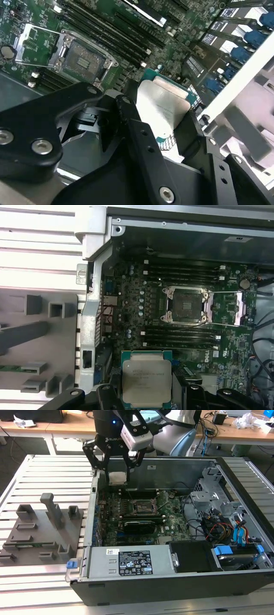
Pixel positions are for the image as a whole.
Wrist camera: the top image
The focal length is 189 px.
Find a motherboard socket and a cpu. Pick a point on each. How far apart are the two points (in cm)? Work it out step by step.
Motherboard socket: at (83, 62), depth ~ 32.0 cm
Cpu: at (162, 106), depth ~ 14.1 cm
Gap in the image plane ~ 14.5 cm
Depth gap = 32.0 - 14.1 = 17.9 cm
Total distance = sqrt(gap in the image plane**2 + depth gap**2) = sqrt(14.5**2 + 17.9**2) = 23.0 cm
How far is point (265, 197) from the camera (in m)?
0.09
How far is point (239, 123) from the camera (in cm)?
33.9
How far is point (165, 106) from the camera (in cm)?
14.1
